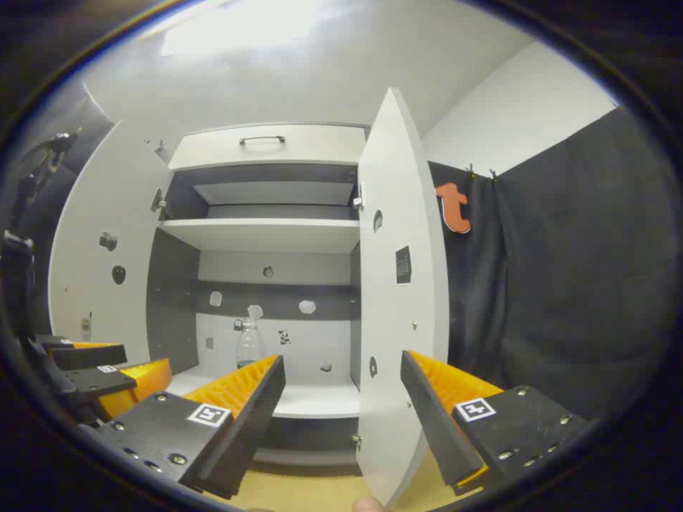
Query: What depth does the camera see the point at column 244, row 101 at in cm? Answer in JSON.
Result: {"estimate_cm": 111.5}
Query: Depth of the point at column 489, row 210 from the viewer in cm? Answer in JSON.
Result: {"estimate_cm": 94.4}
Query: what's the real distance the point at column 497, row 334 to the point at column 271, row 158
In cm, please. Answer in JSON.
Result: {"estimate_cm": 116.0}
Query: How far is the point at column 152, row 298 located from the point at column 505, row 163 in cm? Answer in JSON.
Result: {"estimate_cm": 154.2}
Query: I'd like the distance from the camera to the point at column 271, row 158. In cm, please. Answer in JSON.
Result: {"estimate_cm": 44.2}
